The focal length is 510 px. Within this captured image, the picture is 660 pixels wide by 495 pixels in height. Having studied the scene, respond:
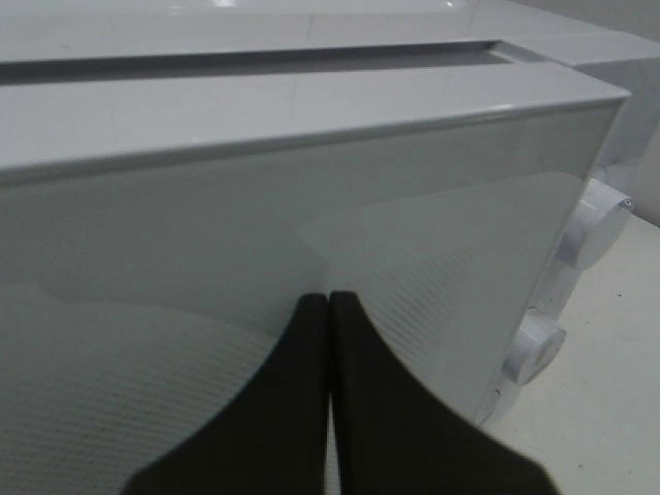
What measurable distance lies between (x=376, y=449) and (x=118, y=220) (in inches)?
2.30

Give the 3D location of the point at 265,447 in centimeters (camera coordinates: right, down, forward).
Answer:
(-0.8, 2.7, 6.3)

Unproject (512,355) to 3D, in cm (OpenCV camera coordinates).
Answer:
(9.1, 6.4, 25.3)

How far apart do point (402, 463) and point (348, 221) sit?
68mm

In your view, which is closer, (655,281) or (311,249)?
(311,249)

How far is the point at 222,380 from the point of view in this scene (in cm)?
12.3

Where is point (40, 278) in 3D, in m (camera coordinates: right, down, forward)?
(-0.049, 0.009, 0.088)

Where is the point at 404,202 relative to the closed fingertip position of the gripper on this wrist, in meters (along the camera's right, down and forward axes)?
(0.019, -0.037, 0.006)

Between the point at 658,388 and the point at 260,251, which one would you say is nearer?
the point at 260,251

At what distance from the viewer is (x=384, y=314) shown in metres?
0.148

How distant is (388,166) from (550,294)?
196mm

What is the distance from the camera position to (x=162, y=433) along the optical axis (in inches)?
4.77

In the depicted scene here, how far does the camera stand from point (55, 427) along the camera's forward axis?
104 millimetres

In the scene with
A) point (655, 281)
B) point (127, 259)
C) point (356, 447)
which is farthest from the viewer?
point (655, 281)

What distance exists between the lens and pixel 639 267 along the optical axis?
1.855ft

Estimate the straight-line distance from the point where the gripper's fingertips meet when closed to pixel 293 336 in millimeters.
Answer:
28

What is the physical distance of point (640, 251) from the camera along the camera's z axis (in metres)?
0.597

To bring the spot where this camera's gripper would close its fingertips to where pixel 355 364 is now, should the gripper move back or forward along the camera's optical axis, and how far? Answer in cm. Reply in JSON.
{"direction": "back", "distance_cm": 3.5}

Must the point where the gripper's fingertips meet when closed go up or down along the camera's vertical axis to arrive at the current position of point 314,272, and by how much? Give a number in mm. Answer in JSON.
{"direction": "up", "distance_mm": 20}

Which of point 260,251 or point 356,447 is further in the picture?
point 260,251

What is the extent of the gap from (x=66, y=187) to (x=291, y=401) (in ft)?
0.162

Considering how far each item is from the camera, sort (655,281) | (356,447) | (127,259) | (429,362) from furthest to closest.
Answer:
(655,281) > (429,362) > (127,259) > (356,447)

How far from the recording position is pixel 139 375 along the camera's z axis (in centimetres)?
10.9

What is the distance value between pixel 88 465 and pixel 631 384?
0.426 metres

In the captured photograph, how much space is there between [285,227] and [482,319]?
0.110 m

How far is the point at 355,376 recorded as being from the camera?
8.2cm

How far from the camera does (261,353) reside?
12.6 cm
